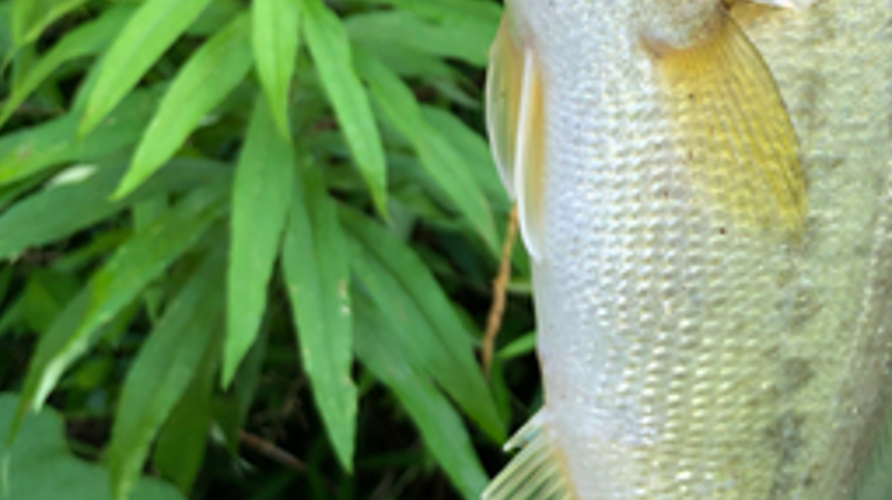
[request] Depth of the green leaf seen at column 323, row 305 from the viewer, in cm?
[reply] About 27.9 cm from the camera.
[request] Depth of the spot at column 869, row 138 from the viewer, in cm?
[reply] About 22.4 cm from the camera.
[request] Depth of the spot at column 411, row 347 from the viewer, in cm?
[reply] About 29.7 cm from the camera.
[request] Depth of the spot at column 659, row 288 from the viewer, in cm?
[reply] About 22.4 cm from the camera.
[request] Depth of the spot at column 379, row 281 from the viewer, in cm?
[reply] About 29.7 cm from the camera.
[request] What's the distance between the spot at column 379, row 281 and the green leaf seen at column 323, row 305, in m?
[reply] Close to 0.020 m.
